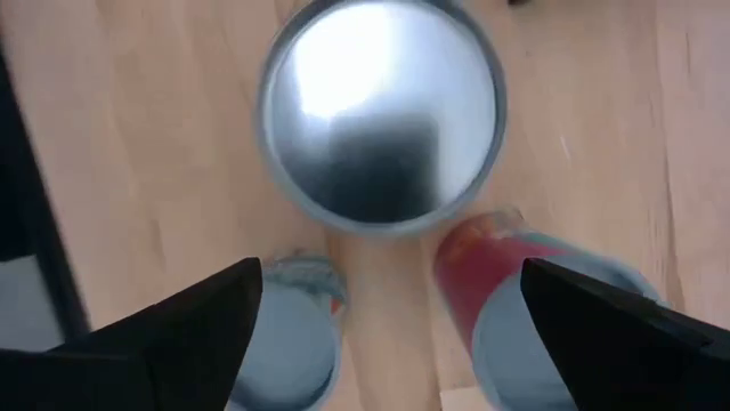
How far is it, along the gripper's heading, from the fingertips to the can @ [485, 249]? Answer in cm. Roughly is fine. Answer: roughly 4 centimetres
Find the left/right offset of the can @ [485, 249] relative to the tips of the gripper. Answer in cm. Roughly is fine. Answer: right 4 centimetres
